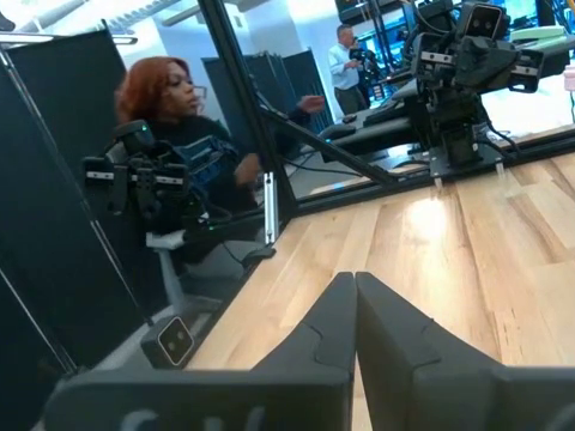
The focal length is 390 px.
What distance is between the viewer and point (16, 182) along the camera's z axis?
5.443 ft

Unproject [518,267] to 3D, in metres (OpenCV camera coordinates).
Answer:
(0.246, 0.056, 0.391)

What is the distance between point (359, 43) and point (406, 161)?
3090 millimetres

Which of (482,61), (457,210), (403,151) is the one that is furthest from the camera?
(403,151)

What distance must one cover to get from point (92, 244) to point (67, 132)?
1.694 feet

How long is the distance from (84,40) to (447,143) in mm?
1866

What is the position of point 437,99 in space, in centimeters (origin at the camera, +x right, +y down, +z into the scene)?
(25.8, -19.8, 64.4)

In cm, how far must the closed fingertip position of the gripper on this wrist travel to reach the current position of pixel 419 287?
35.0

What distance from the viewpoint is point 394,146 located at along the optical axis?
41.46 inches

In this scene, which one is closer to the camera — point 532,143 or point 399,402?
point 399,402

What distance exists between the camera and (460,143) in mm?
683

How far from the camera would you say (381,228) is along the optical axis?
2.022ft

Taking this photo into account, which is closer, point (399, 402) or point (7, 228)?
point (399, 402)

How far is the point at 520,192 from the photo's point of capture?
1.804 ft

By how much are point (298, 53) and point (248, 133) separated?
331.3 cm

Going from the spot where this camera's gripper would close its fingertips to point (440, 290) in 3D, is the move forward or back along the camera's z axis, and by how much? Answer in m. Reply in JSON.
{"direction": "forward", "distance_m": 0.300}

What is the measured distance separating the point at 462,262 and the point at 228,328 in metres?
0.302

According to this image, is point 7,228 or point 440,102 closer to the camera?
point 440,102

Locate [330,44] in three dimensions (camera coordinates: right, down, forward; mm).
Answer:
(416, -1637, 3700)

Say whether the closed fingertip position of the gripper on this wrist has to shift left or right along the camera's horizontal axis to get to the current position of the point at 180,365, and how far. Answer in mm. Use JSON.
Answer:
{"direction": "left", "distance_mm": 141}

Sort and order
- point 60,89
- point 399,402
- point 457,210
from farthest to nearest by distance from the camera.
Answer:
point 60,89, point 457,210, point 399,402

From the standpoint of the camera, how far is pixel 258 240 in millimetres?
769

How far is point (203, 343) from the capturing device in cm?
49.2

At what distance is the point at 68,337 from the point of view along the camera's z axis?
5.502 feet

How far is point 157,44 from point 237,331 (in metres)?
3.738

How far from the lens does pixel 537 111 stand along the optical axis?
2.636ft

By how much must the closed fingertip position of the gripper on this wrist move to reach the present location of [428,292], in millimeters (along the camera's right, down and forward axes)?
(134, 65, 303)
